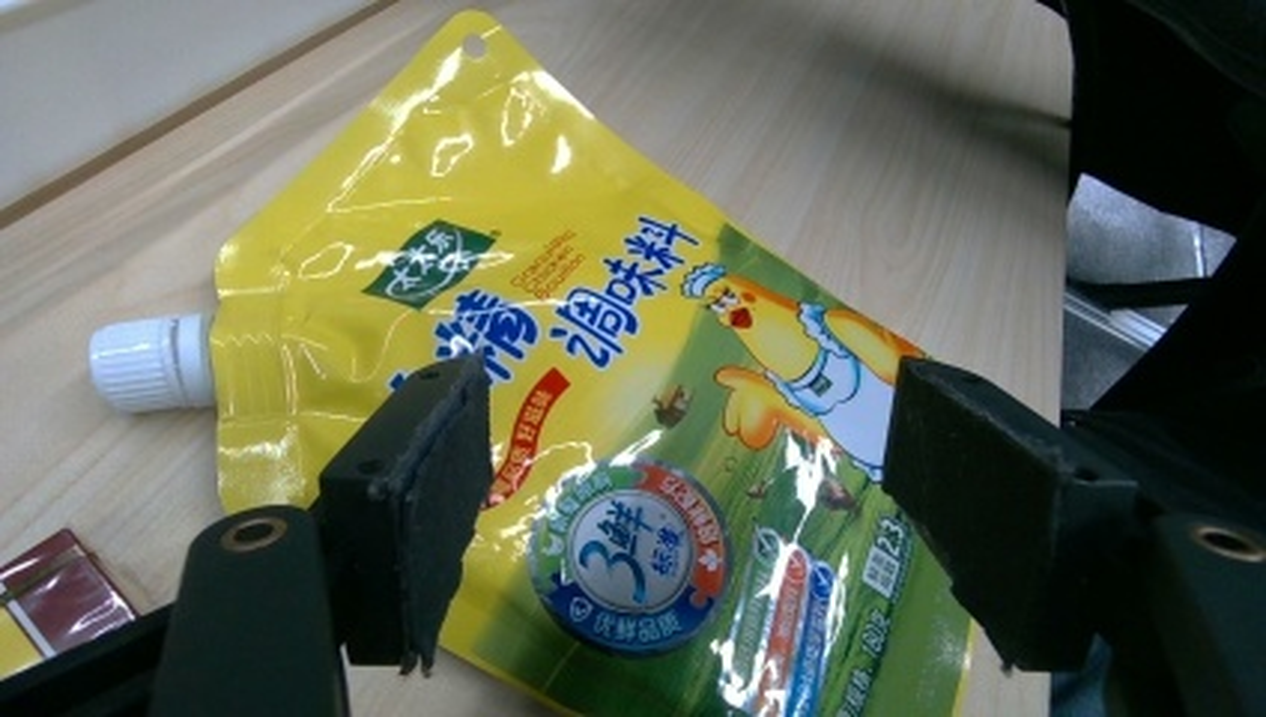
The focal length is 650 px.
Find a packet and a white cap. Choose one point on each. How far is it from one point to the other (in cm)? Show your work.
Packet: at (706, 578), depth ≈ 13.6 cm
White cap: at (150, 351), depth ≈ 13.6 cm
Offset across the image ≈ 12.7 cm
Depth offset = 13.6 − 13.6 = 0.0 cm
Distance = √(offset across the image² + depth offset²) = √(12.7² + 0.0²) = 12.7 cm
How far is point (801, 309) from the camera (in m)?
0.186
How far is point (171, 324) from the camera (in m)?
0.140
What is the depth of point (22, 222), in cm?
16.6
